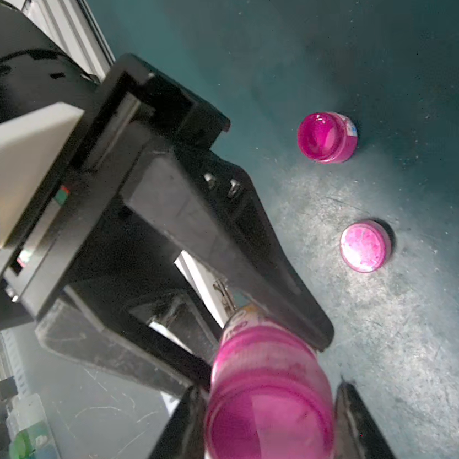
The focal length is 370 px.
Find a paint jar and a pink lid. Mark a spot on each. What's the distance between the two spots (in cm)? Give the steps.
Paint jar: at (268, 422), depth ≈ 8.3 cm
Pink lid: at (363, 241), depth ≈ 25.7 cm
Difference across the image ≈ 7.2 cm
Depth difference = 25.7 - 8.3 = 17.4 cm
Distance = √(difference across the image² + depth difference²) = √(7.2² + 17.4²) = 18.8 cm
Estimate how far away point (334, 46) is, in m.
0.27
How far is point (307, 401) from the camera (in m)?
0.08
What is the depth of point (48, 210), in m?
0.12
